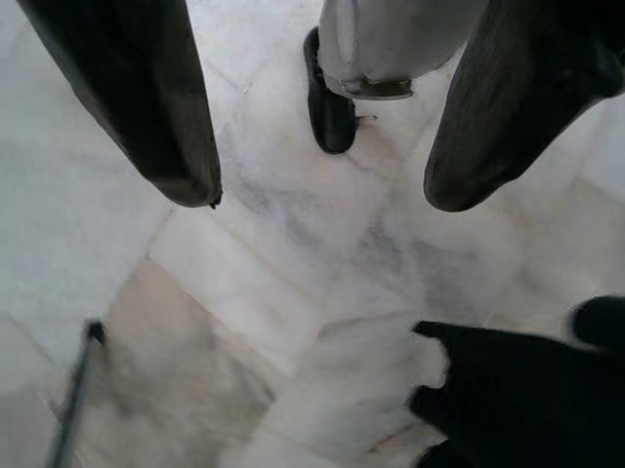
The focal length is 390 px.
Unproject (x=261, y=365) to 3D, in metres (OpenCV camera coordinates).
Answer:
(-0.085, 0.210, 0.641)

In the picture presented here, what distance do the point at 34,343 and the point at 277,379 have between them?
1.257ft

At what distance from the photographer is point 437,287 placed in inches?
25.78

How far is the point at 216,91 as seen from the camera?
0.59 m

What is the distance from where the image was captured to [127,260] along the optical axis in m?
0.61

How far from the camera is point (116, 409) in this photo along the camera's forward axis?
0.62 metres

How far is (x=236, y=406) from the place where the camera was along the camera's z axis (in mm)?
643

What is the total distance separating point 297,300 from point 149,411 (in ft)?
0.98

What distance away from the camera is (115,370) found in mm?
618

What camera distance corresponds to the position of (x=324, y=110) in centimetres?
57.7

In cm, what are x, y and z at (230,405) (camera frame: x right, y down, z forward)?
(-13.6, 27.7, 64.2)

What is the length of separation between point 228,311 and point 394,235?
0.30 meters

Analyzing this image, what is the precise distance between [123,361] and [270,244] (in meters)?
0.30

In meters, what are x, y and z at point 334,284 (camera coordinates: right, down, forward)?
(0.035, 0.076, 0.640)

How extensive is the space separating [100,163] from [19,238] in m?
0.17

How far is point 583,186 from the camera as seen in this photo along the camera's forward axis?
2.187ft

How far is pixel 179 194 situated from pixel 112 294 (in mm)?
604

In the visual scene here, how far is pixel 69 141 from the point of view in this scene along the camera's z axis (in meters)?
0.59
